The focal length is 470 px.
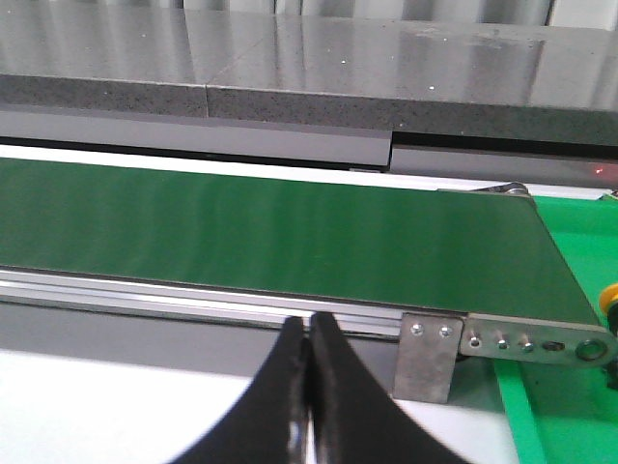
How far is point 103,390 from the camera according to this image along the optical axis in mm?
309

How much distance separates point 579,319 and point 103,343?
0.309 meters

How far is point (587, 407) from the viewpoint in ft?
0.985

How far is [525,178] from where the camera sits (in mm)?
579

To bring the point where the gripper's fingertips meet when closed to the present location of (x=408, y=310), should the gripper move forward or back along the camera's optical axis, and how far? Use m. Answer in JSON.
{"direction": "forward", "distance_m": 0.159}

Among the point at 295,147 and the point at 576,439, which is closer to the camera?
the point at 576,439

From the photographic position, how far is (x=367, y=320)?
28.1cm

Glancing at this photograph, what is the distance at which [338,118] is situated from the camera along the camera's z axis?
21.79 inches

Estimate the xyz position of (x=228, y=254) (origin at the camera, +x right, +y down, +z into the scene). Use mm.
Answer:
(-51, 22, 314)

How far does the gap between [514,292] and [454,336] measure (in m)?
0.048

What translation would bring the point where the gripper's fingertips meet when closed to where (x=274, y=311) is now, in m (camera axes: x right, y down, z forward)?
(-0.022, 0.023, 0.170)

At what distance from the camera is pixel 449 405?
0.304 m

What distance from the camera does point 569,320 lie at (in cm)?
26.7

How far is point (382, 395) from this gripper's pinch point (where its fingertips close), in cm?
4.0

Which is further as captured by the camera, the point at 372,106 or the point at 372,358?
the point at 372,106

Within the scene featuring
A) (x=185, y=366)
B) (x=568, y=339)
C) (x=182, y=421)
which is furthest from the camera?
(x=185, y=366)

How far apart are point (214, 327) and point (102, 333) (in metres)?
0.081

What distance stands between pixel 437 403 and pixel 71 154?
519 mm

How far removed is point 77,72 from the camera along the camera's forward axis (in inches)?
22.98

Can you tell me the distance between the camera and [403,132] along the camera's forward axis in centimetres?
58.9

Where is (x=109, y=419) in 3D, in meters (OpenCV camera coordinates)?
(-0.119, 0.120, 0.291)

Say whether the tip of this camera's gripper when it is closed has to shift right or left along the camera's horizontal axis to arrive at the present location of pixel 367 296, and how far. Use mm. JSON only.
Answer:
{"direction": "right", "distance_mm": 33}

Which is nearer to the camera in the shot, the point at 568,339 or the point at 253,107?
the point at 568,339

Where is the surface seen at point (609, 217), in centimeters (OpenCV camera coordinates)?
(29.5, -0.3, 46.6)

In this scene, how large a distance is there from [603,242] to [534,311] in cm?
24.9

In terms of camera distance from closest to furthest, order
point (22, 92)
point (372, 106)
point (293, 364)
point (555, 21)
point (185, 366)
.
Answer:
1. point (293, 364)
2. point (185, 366)
3. point (372, 106)
4. point (22, 92)
5. point (555, 21)

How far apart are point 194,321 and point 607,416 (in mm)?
281
